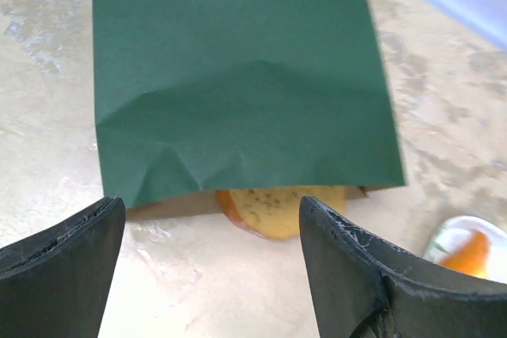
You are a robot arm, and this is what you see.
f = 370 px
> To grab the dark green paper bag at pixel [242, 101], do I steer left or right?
Right.
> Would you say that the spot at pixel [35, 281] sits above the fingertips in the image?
No.
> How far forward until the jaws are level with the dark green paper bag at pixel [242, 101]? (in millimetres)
About 131 millimetres.
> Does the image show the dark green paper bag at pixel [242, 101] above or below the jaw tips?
Above.
